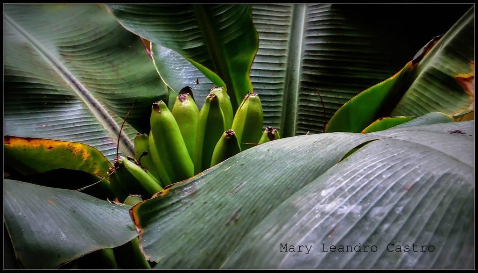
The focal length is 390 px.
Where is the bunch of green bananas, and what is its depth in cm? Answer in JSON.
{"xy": [188, 140], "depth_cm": 67.6}
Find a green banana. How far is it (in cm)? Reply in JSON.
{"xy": [170, 143], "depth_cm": 61.1}
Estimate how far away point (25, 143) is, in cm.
58.7
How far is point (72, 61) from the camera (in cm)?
80.9
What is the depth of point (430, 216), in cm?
32.0
